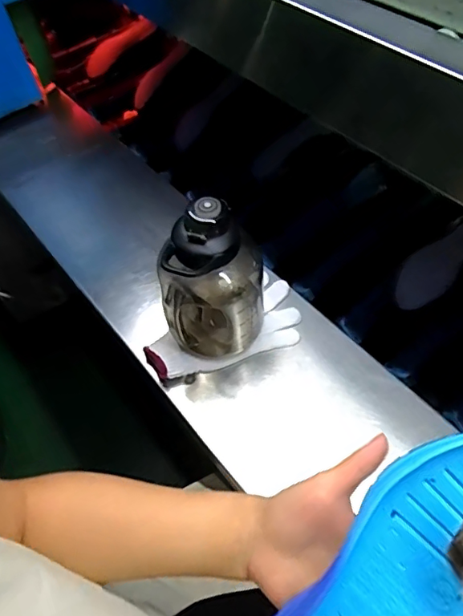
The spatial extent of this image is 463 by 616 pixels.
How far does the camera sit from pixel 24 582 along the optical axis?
24.0 centimetres

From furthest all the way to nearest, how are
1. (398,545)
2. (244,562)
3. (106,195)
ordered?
(106,195)
(244,562)
(398,545)

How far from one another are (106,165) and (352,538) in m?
0.843

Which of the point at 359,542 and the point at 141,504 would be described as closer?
the point at 359,542

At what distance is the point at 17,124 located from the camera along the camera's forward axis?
97.4 cm

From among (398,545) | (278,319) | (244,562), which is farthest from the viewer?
(278,319)

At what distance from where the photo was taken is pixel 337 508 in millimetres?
331

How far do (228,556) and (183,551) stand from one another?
31mm

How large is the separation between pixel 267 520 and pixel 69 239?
0.635m

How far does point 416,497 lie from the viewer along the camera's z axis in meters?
0.308

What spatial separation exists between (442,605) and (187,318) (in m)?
0.444

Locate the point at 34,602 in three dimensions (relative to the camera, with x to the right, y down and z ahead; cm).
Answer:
(-8.8, 13.0, 23.6)

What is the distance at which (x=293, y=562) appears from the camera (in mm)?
333

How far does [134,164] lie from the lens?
3.182ft

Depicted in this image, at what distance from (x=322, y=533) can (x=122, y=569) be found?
14.0cm

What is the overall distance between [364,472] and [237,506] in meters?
0.095

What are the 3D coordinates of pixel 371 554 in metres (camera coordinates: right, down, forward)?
(0.084, 0.146, 0.308)

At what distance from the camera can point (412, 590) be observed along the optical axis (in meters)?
0.302

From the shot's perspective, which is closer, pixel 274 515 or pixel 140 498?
pixel 274 515

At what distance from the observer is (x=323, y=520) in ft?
1.088

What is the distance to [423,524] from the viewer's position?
12.04 inches

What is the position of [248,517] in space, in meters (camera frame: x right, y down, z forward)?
(0.012, 0.143, 0.354)

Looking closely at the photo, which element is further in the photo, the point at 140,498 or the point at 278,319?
the point at 278,319
